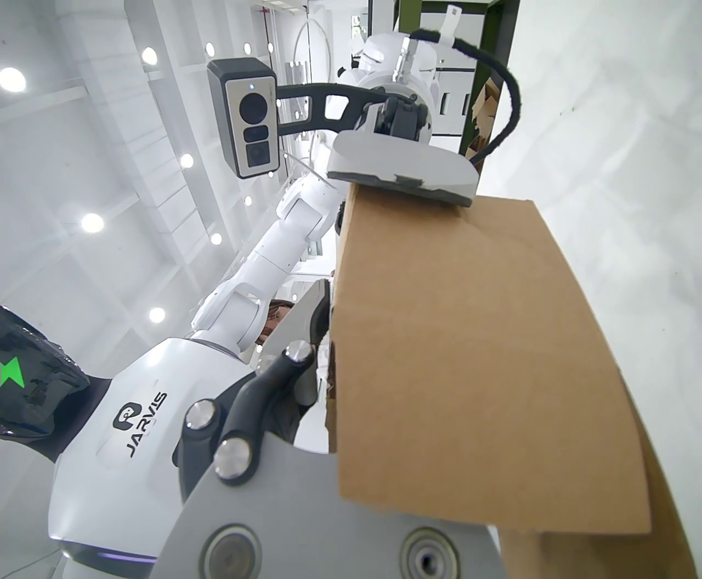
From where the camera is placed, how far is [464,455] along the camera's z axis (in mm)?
49

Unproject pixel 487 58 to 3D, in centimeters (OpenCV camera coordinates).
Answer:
(9.3, -14.5, 16.9)

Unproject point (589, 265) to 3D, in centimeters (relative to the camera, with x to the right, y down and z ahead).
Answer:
(25.4, -0.7, 26.4)

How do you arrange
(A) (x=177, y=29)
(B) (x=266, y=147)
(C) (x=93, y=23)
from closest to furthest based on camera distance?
(B) (x=266, y=147), (C) (x=93, y=23), (A) (x=177, y=29)

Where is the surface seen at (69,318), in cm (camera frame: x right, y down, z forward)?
(-340.8, 56.6, 286.2)

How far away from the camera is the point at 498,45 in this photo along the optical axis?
0.704 m

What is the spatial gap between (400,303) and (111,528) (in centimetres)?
39.8

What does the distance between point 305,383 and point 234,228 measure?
568.2 cm

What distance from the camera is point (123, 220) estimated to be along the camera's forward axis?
342.6 centimetres

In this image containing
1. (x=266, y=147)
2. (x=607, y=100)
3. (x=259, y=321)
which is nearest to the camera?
(x=266, y=147)

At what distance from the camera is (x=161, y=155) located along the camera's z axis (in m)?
3.630

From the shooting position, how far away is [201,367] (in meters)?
0.354

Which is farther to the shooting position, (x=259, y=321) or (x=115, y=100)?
(x=115, y=100)

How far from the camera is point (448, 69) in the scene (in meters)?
1.098

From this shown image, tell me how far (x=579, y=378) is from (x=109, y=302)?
4644 mm

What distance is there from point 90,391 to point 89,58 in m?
4.259

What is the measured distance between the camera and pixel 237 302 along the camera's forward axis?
49.5 centimetres

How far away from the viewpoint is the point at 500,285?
0.254 feet

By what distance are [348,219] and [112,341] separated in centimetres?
462.8

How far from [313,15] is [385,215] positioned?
252.66 inches

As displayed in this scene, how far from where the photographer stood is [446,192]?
3.67 inches

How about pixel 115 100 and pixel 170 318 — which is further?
pixel 170 318

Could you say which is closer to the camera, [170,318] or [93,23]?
[93,23]
